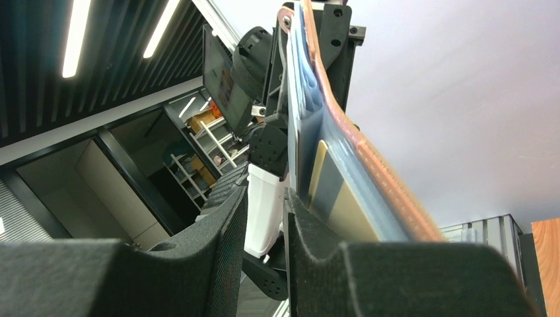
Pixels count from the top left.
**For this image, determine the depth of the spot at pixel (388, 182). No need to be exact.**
9 centimetres

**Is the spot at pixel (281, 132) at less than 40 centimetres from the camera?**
yes

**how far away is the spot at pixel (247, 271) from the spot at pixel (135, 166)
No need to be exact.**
391 centimetres

